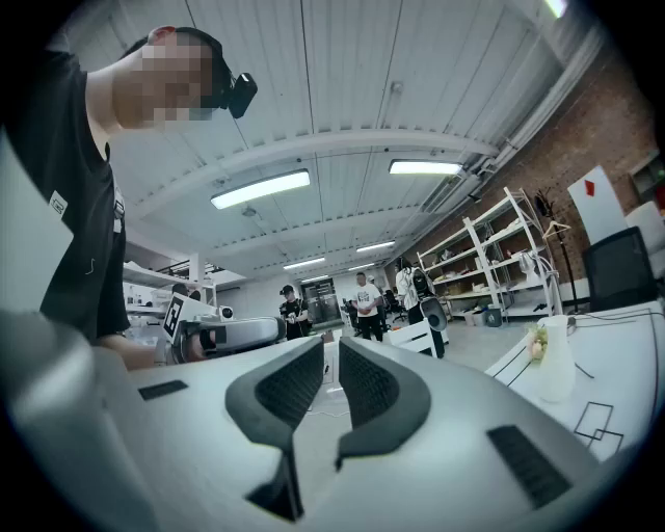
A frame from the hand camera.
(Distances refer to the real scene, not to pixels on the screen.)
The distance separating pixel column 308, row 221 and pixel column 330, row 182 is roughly 1.08 m.
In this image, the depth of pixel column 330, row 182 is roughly 2.18 m.
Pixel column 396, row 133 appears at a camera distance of 1.45 m.
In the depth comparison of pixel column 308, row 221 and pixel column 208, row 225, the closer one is pixel column 208, row 225.
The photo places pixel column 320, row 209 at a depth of 2.79 m.
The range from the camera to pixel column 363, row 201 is 2.82 m.
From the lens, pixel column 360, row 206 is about 2.97 m away.
